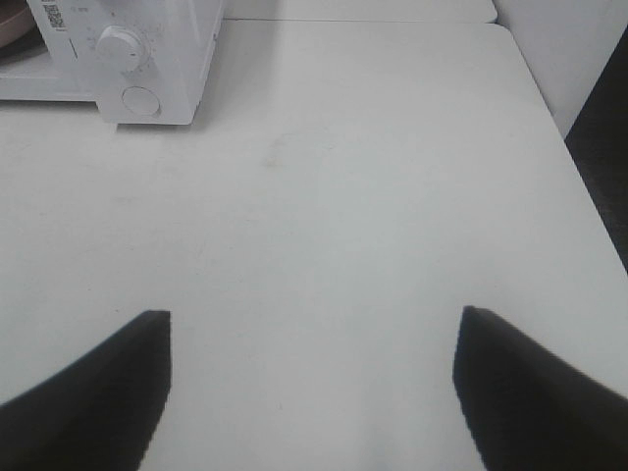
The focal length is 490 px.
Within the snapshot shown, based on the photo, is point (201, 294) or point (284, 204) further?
point (284, 204)

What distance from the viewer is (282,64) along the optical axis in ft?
2.017

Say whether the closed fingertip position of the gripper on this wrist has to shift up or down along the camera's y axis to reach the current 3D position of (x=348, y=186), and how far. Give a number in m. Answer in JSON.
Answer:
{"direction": "up", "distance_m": 0.061}

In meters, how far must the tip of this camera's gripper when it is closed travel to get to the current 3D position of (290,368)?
0.254

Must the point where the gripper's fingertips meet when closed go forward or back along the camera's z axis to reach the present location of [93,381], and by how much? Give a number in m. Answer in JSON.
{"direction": "back", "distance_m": 0.037}

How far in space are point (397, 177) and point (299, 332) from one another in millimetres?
195

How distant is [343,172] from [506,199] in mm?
159

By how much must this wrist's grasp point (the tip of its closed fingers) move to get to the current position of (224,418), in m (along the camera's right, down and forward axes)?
(-0.062, 0.107, 0.219)

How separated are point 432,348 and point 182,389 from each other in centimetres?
18.6

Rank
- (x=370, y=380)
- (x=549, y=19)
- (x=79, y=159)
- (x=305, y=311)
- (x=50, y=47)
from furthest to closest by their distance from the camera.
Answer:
(x=549, y=19), (x=79, y=159), (x=50, y=47), (x=305, y=311), (x=370, y=380)

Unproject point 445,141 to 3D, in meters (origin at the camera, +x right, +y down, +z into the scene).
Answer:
(0.141, -0.081, 0.527)

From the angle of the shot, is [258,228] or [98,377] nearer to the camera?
[98,377]

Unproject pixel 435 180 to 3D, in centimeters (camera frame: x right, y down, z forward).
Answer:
(12.0, -3.7, 48.8)

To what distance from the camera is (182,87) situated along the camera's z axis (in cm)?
47.9

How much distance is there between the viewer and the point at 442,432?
1.094 ft

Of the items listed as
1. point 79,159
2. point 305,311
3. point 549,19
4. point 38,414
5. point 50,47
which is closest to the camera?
point 38,414

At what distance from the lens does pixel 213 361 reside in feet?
1.198

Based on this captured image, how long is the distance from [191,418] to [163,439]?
2.1 centimetres

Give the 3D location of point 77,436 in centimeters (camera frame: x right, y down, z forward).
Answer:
(-3.6, 3.3, 7.5)

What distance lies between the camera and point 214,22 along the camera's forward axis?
0.594 metres

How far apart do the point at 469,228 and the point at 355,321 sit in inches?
5.72

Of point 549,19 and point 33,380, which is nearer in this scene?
point 33,380

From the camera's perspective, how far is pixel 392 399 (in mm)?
347

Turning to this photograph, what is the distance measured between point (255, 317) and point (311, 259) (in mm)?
71

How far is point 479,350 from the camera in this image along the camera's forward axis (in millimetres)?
107

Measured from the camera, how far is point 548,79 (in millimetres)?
580

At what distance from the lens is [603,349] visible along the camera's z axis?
0.374 meters
